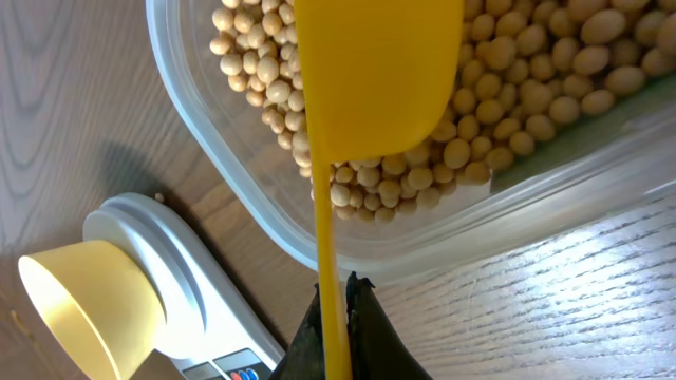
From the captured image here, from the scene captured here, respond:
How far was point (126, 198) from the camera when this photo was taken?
0.266 metres

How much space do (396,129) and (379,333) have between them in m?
0.053

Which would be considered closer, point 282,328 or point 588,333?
point 588,333

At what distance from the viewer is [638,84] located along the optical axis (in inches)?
2.70

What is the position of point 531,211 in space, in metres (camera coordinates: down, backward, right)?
(0.005, -0.073, 0.042)

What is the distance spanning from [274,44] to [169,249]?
188 millimetres

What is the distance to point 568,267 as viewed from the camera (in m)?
0.140

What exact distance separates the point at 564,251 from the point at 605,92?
8.9 centimetres

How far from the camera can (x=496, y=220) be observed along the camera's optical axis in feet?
0.258

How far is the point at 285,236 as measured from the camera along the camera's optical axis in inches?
4.20

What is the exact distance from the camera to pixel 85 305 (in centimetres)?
21.0

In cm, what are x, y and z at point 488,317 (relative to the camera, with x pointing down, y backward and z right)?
(6.3, -16.6, 7.5)

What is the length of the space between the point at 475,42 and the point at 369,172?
4.5cm

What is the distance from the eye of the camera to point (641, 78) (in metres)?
0.068

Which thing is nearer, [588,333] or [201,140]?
[201,140]

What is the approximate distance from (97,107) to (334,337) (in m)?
0.304

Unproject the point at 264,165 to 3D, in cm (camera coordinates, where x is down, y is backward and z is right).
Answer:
(-0.8, -11.4, -2.3)

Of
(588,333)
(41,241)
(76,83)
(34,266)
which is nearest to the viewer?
(588,333)

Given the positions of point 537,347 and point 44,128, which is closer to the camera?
point 537,347

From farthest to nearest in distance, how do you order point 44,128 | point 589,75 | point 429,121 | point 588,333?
point 44,128 > point 588,333 > point 429,121 > point 589,75

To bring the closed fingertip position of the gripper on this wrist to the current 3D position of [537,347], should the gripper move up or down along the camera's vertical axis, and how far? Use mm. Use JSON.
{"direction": "down", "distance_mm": 40}

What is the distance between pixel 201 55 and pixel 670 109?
117 millimetres

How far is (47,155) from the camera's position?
36.8 cm

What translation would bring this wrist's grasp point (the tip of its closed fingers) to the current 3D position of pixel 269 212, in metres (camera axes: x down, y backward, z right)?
(-0.027, -0.014, -0.020)

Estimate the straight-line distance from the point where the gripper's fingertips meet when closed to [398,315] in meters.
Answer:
0.113

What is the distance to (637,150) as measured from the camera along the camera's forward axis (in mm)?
62

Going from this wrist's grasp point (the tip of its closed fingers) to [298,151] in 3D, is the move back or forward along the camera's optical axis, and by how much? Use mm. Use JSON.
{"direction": "forward", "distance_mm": 19}
